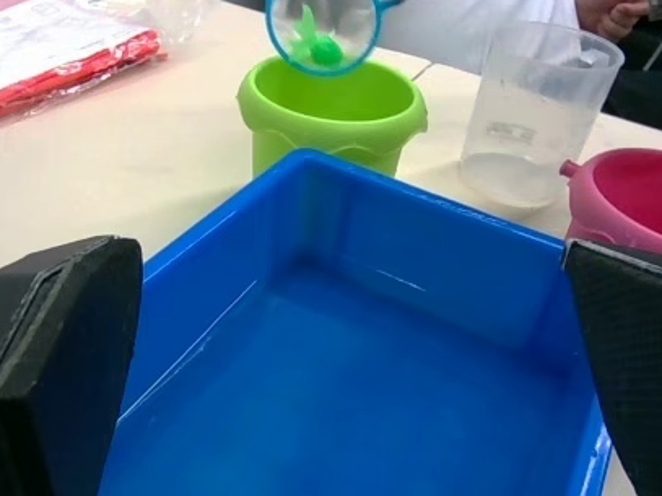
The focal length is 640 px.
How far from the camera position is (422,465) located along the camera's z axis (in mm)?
265

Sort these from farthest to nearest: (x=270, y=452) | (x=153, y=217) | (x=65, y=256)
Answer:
(x=153, y=217) > (x=270, y=452) > (x=65, y=256)

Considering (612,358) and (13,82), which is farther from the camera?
(13,82)

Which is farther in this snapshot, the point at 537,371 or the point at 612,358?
the point at 537,371

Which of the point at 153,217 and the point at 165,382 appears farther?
the point at 153,217

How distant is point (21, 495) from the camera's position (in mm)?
60

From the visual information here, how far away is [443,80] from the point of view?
0.612 meters

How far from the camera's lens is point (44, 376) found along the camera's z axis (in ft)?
0.194

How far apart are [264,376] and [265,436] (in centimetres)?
3.5

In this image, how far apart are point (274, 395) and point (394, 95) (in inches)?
7.90

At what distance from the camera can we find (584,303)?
92 mm

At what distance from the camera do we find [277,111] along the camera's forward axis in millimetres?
336

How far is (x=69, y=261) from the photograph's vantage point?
0.073 m

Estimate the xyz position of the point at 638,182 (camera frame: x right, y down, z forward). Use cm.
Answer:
(16.6, -3.5, 35.2)

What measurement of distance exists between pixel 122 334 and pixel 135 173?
0.389 meters

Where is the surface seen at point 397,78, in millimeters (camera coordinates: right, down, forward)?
(39, -101, 390)

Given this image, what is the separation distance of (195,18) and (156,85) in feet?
0.468

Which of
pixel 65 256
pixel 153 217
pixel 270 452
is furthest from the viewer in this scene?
pixel 153 217

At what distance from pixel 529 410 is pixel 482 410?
23 mm

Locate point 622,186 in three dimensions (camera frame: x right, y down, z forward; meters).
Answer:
(0.155, -0.033, 0.347)

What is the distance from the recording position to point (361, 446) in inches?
10.64

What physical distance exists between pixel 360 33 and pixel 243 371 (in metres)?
0.217

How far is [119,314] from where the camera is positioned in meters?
0.085
